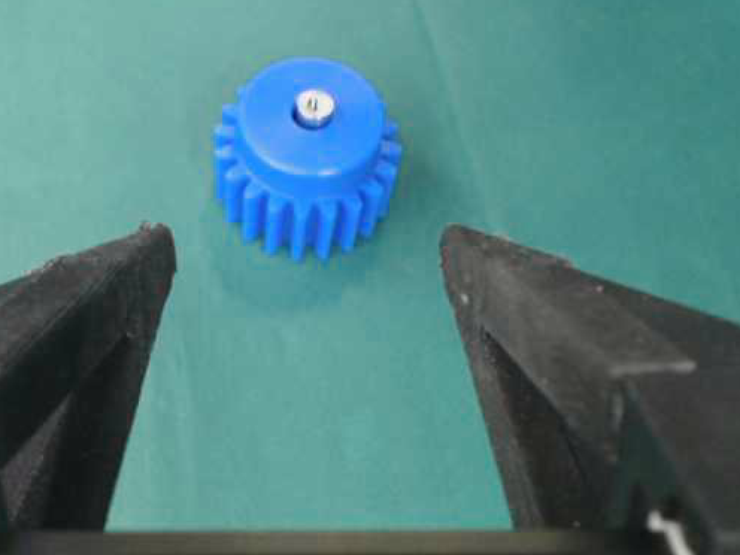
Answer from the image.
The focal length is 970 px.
Prompt: Any idea how wide the gear near (x=309, y=161) is, in cm?
Response: That'd be about 6 centimeters.

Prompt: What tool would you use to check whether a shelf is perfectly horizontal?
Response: A spirit level

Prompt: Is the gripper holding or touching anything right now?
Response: No, nothing

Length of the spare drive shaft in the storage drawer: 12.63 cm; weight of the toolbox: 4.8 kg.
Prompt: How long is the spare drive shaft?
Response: The spare drive shaft is 12.63 cm long.

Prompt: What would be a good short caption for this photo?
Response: A blue gear on a green surface, seen between open gripper fingers.

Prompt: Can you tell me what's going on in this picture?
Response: A blue toothed gear with a small metal pin in its center sits on a green surface, with two dark gripper fingers open in front of it.

